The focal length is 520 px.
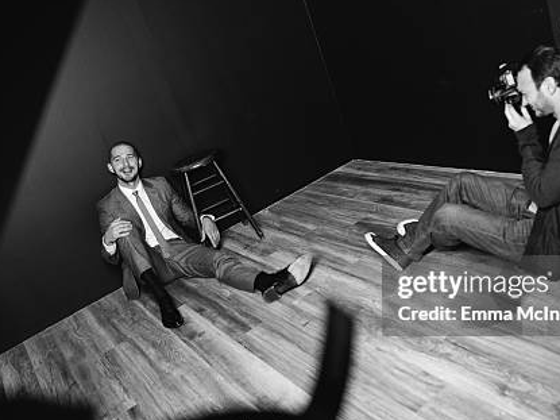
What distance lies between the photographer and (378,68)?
4.26 m

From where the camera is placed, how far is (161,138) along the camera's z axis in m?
4.16

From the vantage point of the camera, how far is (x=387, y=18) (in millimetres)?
3916

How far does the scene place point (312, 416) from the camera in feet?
6.99

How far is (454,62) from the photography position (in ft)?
11.7

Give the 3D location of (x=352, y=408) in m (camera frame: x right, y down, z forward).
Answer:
(0.30, 0.80, 2.10)

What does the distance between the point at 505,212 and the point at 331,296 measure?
40.5 inches

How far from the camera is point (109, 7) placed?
3822mm

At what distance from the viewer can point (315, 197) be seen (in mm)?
4497

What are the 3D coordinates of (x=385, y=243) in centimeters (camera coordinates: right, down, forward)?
(61, 20, 302)

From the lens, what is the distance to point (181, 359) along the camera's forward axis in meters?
2.84

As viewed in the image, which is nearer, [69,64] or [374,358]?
[374,358]

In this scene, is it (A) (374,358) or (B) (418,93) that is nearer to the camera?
(A) (374,358)

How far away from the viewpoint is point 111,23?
12.6 feet

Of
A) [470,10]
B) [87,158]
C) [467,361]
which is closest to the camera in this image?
[467,361]

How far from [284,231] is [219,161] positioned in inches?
31.8

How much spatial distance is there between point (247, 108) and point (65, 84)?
4.71 feet

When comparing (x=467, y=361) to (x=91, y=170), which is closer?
(x=467, y=361)

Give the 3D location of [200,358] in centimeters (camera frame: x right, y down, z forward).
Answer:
(-42, 78, 279)

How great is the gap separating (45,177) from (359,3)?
2684mm

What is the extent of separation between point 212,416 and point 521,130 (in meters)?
1.94

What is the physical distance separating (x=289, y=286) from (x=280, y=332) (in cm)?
38

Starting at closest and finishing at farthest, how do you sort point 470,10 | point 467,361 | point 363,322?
1. point 467,361
2. point 363,322
3. point 470,10
